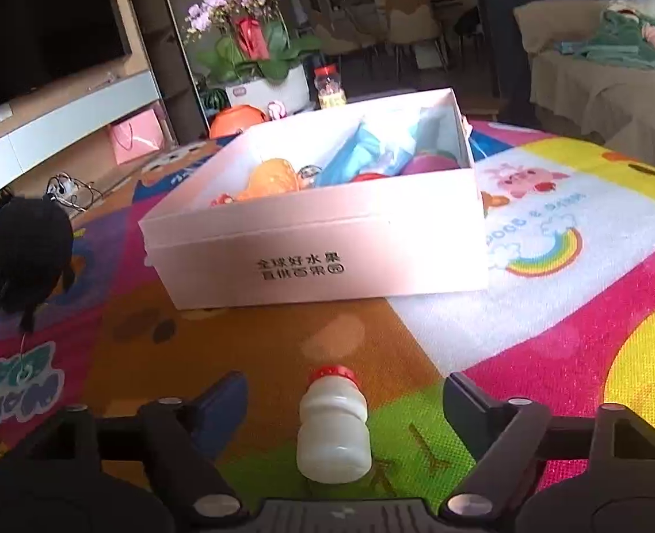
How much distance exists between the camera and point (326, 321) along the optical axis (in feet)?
0.751

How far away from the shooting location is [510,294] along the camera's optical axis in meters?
0.205

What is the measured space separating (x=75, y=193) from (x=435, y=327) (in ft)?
7.517

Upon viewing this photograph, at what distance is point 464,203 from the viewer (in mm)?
189

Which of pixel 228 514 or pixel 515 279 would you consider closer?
pixel 228 514

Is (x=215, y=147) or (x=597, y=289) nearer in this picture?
(x=597, y=289)

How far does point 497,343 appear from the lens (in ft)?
0.595

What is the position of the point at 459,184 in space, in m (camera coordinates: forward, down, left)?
(0.186, -0.037, -0.059)

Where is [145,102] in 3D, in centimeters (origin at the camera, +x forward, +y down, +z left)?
(225.0, -97.1, 108.1)

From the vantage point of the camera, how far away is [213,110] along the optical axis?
9.393 feet

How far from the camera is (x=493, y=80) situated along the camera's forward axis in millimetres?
1938

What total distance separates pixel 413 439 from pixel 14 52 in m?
2.280

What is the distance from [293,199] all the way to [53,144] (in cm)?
203.8

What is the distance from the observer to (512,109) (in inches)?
71.96

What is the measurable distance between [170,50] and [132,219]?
8.623ft

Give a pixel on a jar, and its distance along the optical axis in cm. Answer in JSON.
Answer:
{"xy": [329, 87], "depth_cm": 118.9}

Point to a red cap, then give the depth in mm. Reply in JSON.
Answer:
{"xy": [334, 371], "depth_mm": 167}

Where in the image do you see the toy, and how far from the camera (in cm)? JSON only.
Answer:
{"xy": [269, 178], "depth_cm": 32.7}

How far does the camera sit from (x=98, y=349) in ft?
0.859

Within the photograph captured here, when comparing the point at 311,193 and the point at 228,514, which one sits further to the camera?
the point at 311,193

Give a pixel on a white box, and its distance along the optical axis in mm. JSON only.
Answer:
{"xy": [326, 239], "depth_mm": 219}

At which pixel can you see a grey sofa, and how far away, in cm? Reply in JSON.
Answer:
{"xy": [654, 78], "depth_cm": 77.6}
